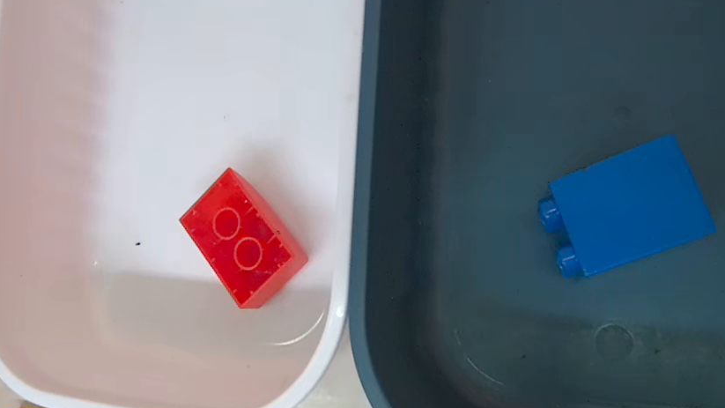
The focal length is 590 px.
Counting items across the picture from one side, which side, left or right, should you count from for the red lego located at [241, 240] to be counted before the blue lego located at [624, 210]? left
From the camera's view, which side of the red lego located at [241, 240] should I push, left or right, to slide it toward the blue lego located at [624, 210]? left
